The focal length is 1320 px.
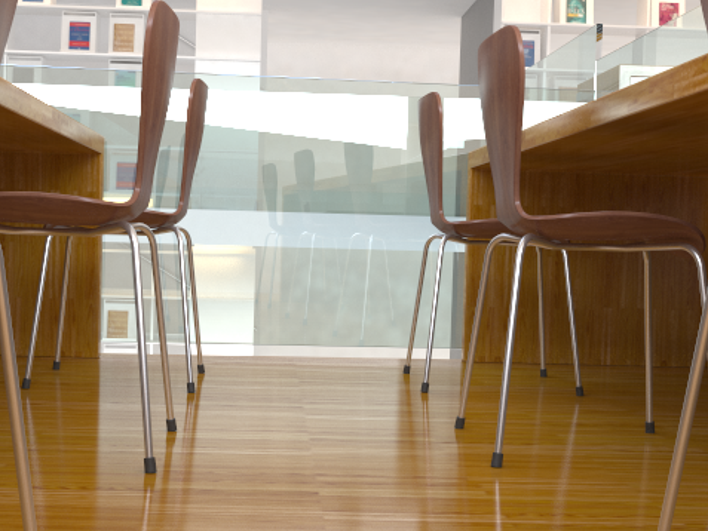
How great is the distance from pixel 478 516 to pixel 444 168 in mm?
2245

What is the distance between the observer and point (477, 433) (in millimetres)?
2396

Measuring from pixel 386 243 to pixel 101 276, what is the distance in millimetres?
820

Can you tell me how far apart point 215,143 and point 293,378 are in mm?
850

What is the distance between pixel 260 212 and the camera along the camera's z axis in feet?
12.3

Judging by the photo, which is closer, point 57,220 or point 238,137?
point 57,220

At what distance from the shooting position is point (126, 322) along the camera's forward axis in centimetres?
371

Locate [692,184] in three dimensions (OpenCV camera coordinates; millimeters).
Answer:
(975, -232, 3826)

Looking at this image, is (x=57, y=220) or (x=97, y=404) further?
(x=97, y=404)

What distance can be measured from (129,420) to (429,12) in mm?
9625

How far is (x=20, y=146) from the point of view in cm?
333

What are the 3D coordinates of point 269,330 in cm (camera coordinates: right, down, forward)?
(-24, 19, 377)

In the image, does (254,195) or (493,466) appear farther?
(254,195)

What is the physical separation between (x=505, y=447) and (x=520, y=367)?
1.46m

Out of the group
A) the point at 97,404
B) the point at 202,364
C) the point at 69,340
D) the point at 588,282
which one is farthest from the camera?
the point at 588,282

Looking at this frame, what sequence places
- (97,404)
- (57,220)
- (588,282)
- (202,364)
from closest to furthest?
(57,220), (97,404), (202,364), (588,282)

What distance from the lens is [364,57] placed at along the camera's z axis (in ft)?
45.1

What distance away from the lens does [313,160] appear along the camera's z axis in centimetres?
378

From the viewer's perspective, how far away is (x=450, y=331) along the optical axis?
3848 mm

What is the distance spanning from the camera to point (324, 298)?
3.79 m

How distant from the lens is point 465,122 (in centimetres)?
384

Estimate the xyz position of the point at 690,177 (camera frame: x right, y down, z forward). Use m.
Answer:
(0.97, -0.25, 3.83)

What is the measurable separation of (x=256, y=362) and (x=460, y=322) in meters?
0.64
